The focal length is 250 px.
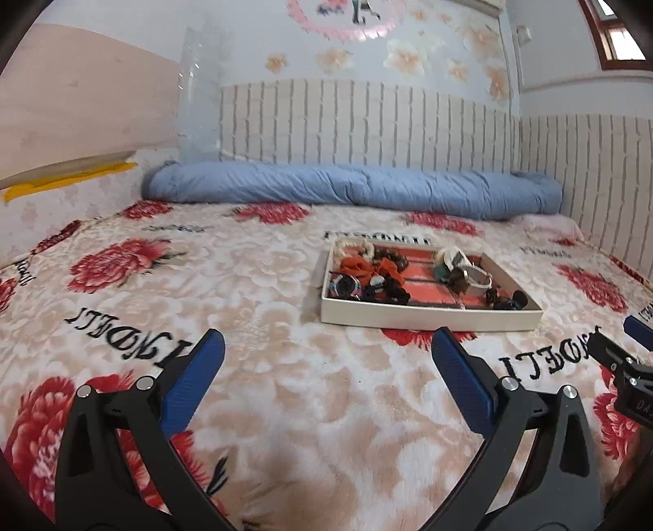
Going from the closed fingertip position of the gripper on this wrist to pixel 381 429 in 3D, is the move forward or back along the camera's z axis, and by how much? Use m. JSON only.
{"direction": "forward", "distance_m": 0.034}

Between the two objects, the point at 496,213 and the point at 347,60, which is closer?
the point at 496,213

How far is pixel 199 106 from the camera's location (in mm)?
1126

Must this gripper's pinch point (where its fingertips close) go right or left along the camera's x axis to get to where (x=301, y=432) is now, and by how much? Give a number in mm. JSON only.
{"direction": "left", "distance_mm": 19}

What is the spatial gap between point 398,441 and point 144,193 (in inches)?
49.64

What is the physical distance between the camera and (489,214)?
2.881 ft

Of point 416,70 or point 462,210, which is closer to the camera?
point 462,210

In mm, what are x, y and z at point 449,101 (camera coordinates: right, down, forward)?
(692, -893, 1094)

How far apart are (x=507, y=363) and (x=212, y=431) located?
1.016ft

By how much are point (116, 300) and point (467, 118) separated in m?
1.660

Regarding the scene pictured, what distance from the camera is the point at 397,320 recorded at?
28.3 cm

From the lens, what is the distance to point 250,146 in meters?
1.249

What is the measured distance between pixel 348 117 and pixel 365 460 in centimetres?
137.4

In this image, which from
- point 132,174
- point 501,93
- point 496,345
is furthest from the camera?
point 501,93

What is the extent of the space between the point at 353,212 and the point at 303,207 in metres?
0.182

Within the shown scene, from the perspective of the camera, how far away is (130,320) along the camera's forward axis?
25.0 centimetres

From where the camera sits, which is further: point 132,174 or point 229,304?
point 132,174

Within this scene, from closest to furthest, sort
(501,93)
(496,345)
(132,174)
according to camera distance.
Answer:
(496,345) < (132,174) < (501,93)

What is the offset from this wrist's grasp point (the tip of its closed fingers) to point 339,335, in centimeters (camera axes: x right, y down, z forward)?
(1.5, 5.1, 15.0)

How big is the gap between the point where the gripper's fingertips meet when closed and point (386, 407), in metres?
0.119

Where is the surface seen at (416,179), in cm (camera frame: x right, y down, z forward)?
(36.7, -32.7, 94.4)

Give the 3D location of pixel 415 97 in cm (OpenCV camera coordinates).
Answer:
(48.6, -88.5, 110.6)

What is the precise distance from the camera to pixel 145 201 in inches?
36.39

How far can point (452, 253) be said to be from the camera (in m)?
0.408

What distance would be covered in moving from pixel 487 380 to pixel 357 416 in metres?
0.146

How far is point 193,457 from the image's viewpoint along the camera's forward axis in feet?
0.393

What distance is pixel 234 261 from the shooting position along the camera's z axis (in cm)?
43.6
